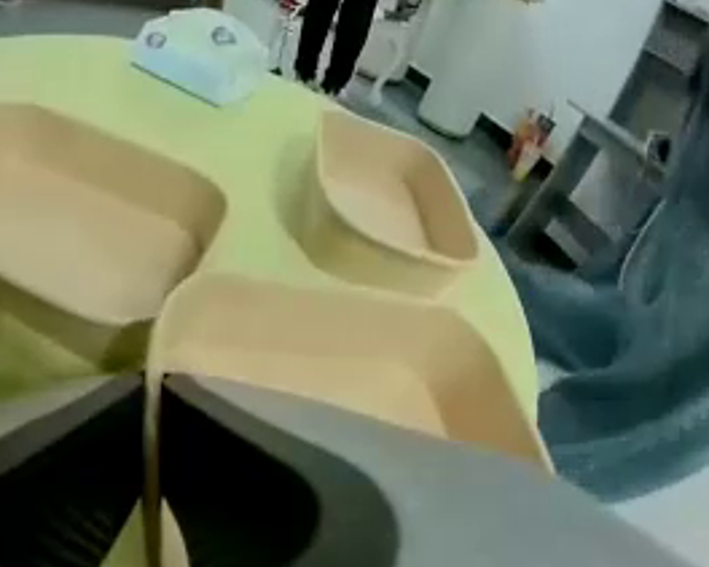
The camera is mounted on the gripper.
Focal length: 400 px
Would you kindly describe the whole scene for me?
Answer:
The camera looks past a gripper at a light green table holding beige open containers and a pale blue object near the far edge. One of the containers is between the jaws of the gripper. In the background, a person in dark trousers is standing on a grey floor, and there is blue-grey fabric on the right.
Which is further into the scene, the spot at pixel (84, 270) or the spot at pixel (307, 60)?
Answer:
The spot at pixel (307, 60).
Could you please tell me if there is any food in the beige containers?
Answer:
No, none is visible.
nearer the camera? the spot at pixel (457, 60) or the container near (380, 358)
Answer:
The container near (380, 358).
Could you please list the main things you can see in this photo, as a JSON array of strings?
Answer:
["light green round-edged table", "three beige open containers", "pale blue object with two round dark marks", "robot gripper jaws", "legs of a person in dark trousers", "blue-grey fabric", "grey shelf or frame"]
